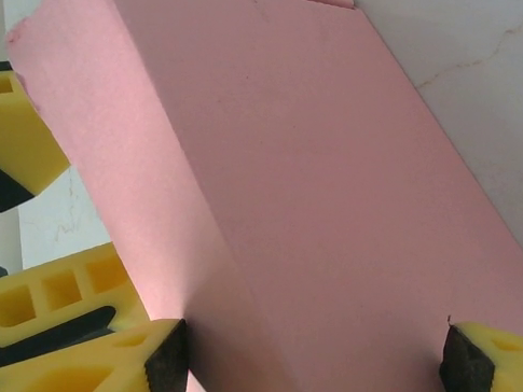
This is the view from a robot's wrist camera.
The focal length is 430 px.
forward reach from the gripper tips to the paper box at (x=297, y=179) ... 2.0 cm
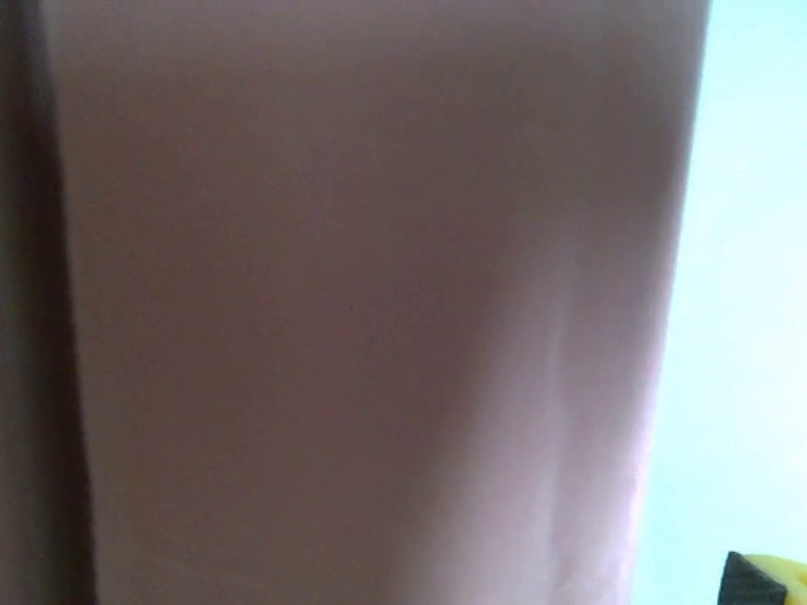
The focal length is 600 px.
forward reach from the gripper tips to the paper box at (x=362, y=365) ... 5.4 cm
